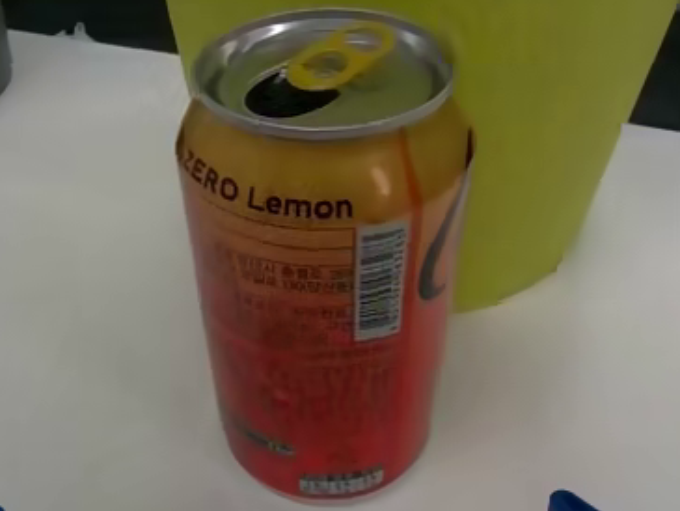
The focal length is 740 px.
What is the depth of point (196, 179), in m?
0.15
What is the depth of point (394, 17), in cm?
16.0
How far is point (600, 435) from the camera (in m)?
0.22
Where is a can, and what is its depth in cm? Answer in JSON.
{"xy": [325, 196], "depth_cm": 13.7}
